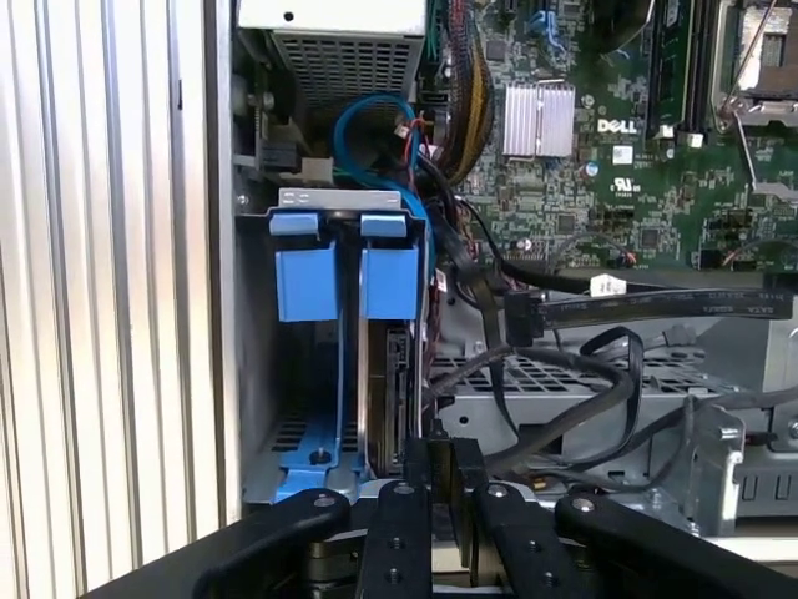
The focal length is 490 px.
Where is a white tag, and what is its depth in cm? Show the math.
Location: (605, 281)
Edges: (590, 285), (626, 285)
Apparent size = 626 - 590 = 36 px
Physical size ≈ 1.3 cm
Distance = focal length * physical size / apparent size = 490 * 1.3 / 36 = 17.7 cm
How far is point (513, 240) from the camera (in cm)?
32.1
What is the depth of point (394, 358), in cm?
19.2
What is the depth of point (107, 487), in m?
0.35
